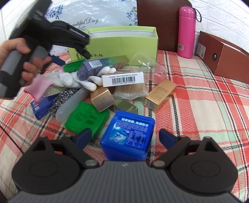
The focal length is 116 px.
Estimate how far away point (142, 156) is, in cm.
11.0
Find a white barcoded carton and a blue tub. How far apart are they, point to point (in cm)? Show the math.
White barcoded carton: at (123, 79), depth ≈ 18.0 cm
Blue tub: at (129, 137), depth ≈ 12.3 cm
Difference in the image plane ≈ 7.4 cm
Depth difference = 18.0 - 12.3 = 5.7 cm
Distance = √(difference in the image plane² + depth difference²) = √(7.4² + 5.7²) = 9.3 cm
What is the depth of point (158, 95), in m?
0.21
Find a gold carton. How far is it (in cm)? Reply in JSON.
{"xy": [160, 95], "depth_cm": 21.1}
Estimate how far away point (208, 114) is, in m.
0.20
